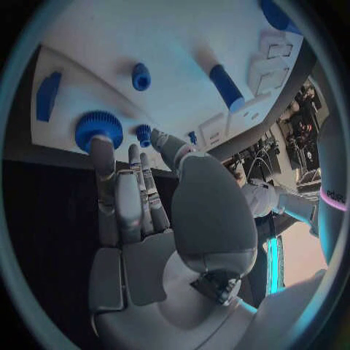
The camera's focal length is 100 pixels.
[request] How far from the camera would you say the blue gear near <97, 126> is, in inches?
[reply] 3.3 in
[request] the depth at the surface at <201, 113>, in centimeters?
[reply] 14.6 cm
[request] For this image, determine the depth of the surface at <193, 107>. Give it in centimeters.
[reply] 12.2 cm
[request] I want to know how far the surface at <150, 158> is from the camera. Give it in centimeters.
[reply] 22.7 cm
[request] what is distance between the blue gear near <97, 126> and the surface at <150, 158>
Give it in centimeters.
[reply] 14.6 cm
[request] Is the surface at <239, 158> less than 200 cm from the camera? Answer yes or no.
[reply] Yes
